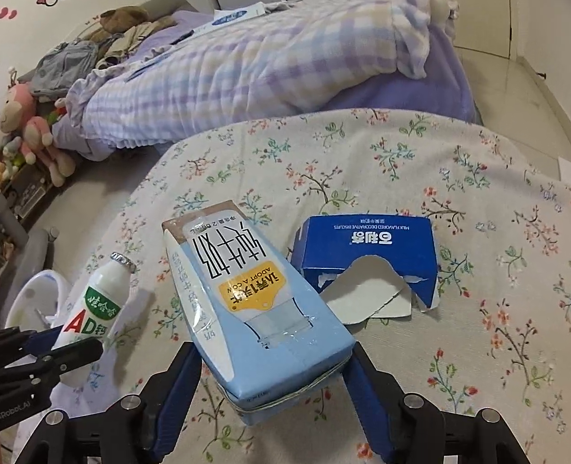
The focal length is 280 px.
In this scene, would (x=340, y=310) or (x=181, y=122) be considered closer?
(x=340, y=310)

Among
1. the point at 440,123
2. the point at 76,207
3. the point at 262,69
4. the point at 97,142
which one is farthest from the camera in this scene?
the point at 76,207

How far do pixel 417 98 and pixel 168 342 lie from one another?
14.78 inches

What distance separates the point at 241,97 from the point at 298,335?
39.7 centimetres

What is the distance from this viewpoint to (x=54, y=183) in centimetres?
123.1

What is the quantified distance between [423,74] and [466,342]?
284 millimetres

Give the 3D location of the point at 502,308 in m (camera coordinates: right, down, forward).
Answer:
(0.154, 0.046, 0.148)

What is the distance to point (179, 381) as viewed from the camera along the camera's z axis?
0.264ft

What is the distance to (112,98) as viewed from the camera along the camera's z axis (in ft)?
2.105

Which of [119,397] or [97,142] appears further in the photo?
[97,142]

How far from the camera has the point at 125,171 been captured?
1126 mm

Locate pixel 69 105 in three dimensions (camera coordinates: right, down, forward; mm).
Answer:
(-779, -516, 737)

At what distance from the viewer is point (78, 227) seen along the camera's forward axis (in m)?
0.966

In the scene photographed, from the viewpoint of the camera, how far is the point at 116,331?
0.677 feet

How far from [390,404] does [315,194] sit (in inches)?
7.69

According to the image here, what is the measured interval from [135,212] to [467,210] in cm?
36.3

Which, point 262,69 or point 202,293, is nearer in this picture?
point 202,293

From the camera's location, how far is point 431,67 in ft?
0.870

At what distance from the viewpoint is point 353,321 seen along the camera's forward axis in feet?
0.549

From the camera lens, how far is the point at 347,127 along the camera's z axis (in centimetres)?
27.9

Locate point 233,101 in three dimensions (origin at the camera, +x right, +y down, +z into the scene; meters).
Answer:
(-0.081, -0.216, 0.419)

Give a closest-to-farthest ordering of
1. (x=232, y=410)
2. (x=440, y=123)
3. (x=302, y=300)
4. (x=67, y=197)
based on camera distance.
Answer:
(x=302, y=300)
(x=232, y=410)
(x=440, y=123)
(x=67, y=197)

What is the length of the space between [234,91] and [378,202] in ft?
1.036
